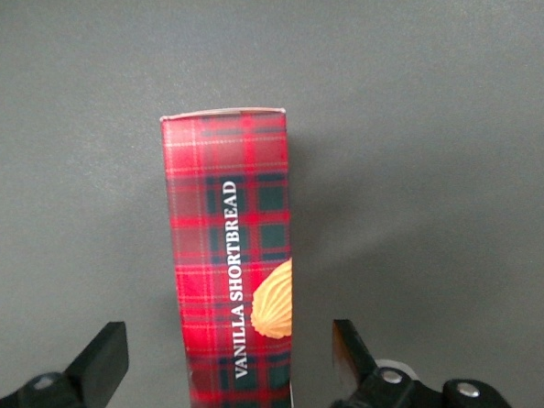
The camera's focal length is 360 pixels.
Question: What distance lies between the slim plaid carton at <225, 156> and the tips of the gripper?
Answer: 8.3 centimetres

